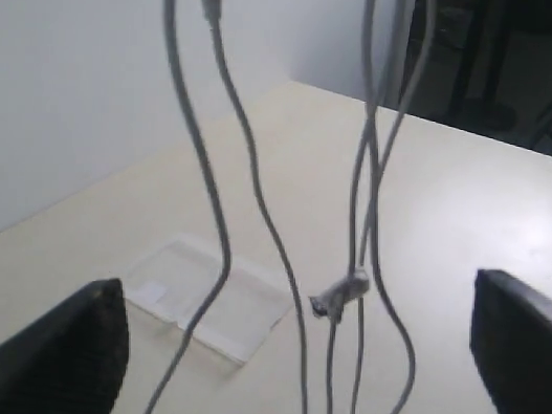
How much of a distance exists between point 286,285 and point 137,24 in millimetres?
424

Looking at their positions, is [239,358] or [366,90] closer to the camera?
[239,358]

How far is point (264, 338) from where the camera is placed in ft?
1.800

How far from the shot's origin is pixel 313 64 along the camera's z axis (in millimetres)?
1172

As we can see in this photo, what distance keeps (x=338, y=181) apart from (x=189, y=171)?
23.5cm

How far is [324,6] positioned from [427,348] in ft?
2.693

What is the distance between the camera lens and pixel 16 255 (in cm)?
64.6

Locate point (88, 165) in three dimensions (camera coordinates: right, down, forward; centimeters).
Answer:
(-27.1, -6.1, 75.7)

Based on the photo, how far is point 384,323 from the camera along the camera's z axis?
57.0 cm

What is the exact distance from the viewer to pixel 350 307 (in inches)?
23.12

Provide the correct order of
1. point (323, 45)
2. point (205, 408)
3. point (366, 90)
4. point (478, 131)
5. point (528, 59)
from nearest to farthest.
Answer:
point (205, 408)
point (323, 45)
point (366, 90)
point (478, 131)
point (528, 59)

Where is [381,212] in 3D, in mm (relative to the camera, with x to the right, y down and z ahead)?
(151, 7, 735)

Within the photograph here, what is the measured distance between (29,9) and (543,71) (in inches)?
129.43

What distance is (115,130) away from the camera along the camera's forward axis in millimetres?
771

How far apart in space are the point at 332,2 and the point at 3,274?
86.5 cm

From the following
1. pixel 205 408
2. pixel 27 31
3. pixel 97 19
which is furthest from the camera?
pixel 97 19

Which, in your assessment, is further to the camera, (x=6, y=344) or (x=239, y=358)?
(x=239, y=358)

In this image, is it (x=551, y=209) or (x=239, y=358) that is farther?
(x=551, y=209)

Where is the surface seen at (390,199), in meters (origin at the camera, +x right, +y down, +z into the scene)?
(0.169, -0.011, 0.759)

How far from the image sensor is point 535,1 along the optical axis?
2.967 m

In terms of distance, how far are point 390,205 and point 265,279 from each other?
237 millimetres

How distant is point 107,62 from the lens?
713 millimetres

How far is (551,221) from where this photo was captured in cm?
72.6
